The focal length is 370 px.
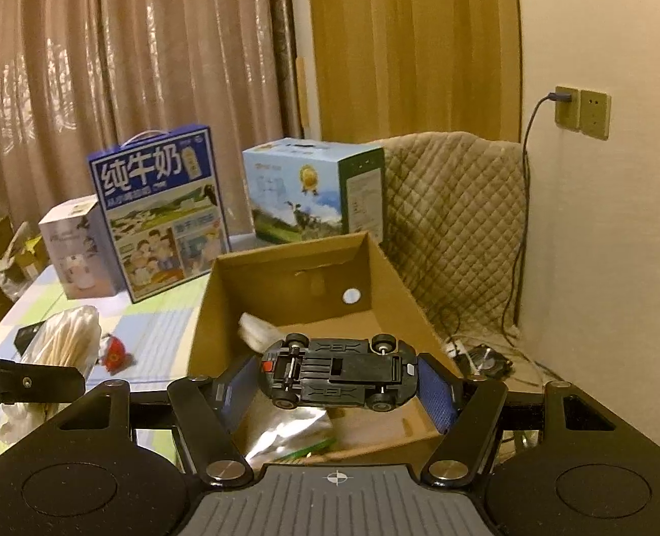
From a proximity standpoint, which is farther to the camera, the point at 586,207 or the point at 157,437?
the point at 586,207

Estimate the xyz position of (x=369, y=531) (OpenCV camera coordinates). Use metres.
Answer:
(0.005, 0.037, 0.044)

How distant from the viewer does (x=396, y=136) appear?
812mm

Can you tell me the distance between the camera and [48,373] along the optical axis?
136 millimetres

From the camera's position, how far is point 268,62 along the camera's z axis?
1.368 metres

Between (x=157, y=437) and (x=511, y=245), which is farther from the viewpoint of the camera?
(x=511, y=245)

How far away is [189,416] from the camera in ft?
0.248

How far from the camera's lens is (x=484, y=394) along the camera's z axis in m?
0.084

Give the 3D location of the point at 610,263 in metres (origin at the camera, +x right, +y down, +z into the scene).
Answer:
(0.550, -0.010, 0.599)

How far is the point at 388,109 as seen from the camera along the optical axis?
0.782 metres

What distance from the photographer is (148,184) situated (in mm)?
591

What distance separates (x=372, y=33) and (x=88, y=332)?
78.1 centimetres

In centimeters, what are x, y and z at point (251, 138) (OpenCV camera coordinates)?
(-33.8, -55.8, 155.2)

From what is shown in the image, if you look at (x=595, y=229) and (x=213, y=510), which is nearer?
(x=213, y=510)

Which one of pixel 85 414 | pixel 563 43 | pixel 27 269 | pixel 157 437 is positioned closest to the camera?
pixel 85 414

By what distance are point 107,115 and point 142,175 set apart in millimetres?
1155

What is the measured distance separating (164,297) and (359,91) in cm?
58.1

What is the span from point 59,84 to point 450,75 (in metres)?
1.676

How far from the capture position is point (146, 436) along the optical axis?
0.380 meters

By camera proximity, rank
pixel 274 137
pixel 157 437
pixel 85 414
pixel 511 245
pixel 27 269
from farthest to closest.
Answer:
pixel 274 137, pixel 27 269, pixel 511 245, pixel 157 437, pixel 85 414

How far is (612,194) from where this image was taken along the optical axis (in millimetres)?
564

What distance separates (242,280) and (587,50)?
2.494 ft

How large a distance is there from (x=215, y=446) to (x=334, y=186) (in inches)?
22.78
